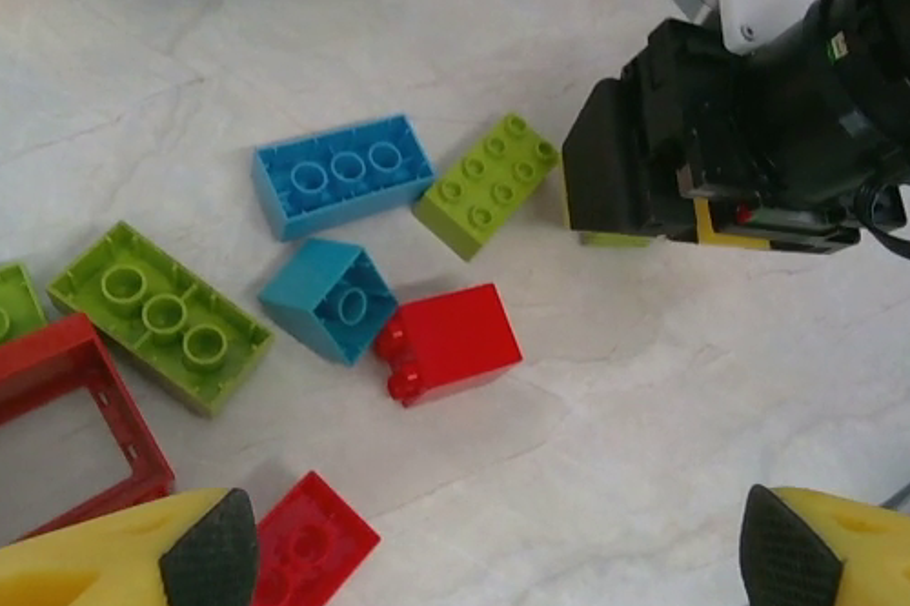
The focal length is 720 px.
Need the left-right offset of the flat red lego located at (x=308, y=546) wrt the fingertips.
For the fingers to line up with the flat red lego located at (x=308, y=546), the hand should shift 57 mm left.
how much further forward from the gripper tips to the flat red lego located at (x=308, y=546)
In the gripper's forward direction, the gap from the tips to the flat red lego located at (x=308, y=546) measures 88 mm.
